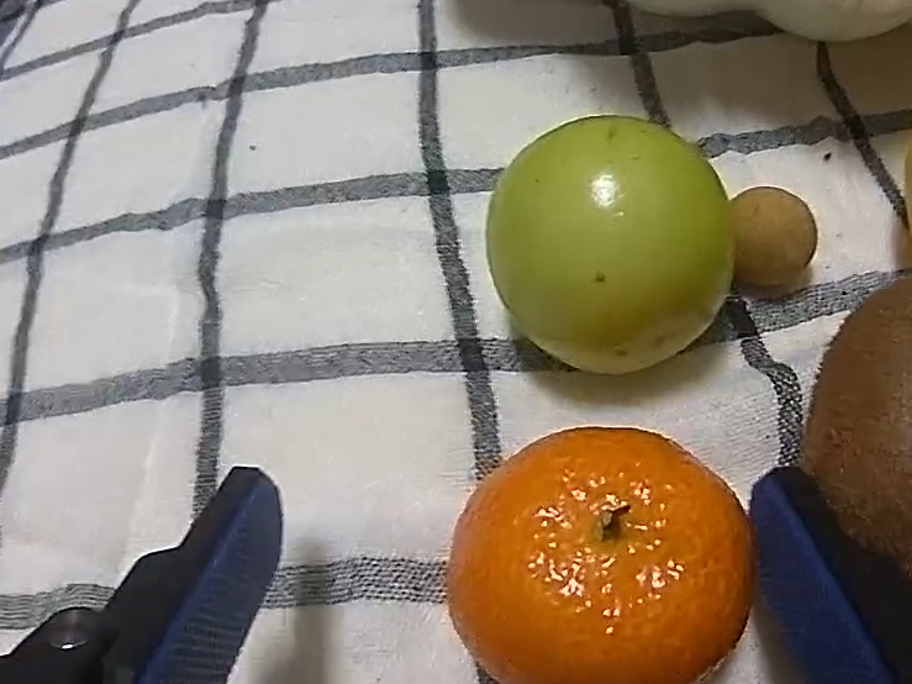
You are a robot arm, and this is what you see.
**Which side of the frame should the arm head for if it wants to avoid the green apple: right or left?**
left

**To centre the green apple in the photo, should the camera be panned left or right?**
right

